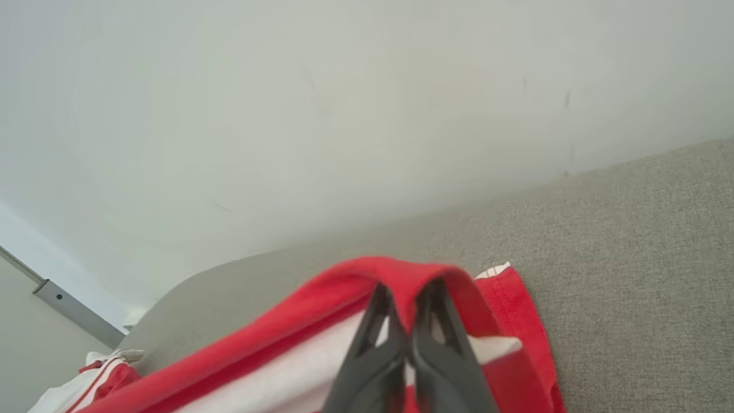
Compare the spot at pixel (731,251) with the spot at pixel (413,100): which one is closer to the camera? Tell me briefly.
The spot at pixel (731,251), it seems.
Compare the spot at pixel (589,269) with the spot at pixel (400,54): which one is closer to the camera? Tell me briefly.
The spot at pixel (589,269) is closest.
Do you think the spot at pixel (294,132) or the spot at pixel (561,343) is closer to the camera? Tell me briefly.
It looks like the spot at pixel (561,343) is nearer.
